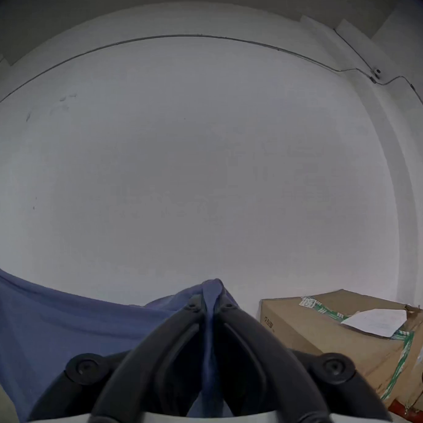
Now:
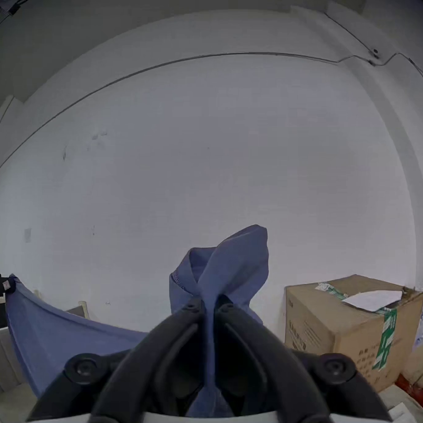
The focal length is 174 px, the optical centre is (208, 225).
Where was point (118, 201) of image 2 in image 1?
[64, 170]
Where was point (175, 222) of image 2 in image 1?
[124, 201]
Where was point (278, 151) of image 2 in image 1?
[265, 134]
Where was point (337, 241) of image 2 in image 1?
[326, 248]
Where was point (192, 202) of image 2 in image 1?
[150, 177]
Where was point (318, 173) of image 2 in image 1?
[309, 167]
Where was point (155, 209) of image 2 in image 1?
[102, 183]
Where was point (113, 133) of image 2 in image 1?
[81, 96]
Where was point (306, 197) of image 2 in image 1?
[293, 190]
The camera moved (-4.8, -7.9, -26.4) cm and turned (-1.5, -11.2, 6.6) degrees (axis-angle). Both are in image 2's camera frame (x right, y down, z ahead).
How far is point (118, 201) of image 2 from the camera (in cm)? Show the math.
Match in image 1: (64, 170)
Lens distortion: too large to triangulate
Estimated depth ~ 116.9 cm
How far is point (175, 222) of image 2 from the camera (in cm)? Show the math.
Match in image 1: (124, 201)
Lens distortion: too large to triangulate
Estimated depth ~ 109.1 cm
